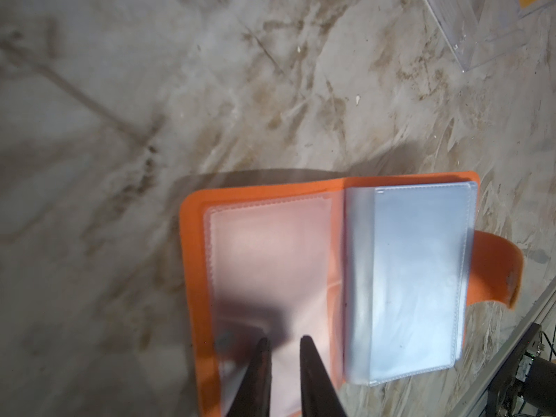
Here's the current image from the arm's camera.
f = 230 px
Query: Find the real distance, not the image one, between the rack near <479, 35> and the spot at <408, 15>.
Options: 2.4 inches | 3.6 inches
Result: 3.6 inches
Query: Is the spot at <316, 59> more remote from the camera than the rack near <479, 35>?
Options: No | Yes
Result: No
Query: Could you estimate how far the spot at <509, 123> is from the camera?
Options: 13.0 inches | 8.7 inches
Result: 8.7 inches
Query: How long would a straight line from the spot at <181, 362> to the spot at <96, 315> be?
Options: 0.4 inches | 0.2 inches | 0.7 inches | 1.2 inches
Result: 1.2 inches
